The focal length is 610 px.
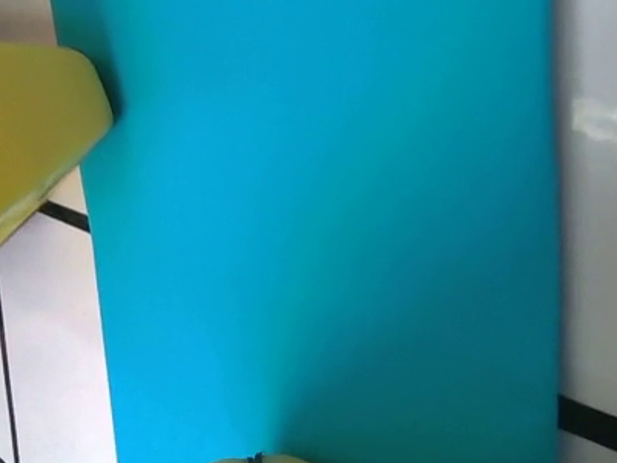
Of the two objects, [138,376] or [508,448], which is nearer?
[508,448]

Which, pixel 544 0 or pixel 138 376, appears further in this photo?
pixel 138 376

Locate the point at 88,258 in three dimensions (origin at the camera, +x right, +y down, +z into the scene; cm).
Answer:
(-4.9, 0.6, 13.0)

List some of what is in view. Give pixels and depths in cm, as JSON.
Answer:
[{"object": "paper", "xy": [321, 170], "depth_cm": 8.3}]

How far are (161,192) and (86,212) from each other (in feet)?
0.100

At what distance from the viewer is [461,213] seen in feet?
0.236

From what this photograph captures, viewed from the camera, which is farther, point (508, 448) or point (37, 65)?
point (37, 65)

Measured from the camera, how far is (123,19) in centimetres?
10.5

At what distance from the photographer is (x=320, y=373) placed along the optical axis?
0.090 meters

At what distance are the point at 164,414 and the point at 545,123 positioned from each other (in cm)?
9.0

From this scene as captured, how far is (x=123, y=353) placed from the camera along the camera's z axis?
126 millimetres

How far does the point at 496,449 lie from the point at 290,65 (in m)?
0.056

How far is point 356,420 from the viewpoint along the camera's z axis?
3.42 inches

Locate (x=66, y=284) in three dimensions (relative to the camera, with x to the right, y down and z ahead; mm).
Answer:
(-58, 13, 139)

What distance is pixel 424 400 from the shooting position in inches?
3.11

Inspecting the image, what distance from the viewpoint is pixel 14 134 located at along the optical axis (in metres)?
0.095

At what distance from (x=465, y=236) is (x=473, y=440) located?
1.01 inches

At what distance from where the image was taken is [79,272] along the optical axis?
0.439 feet
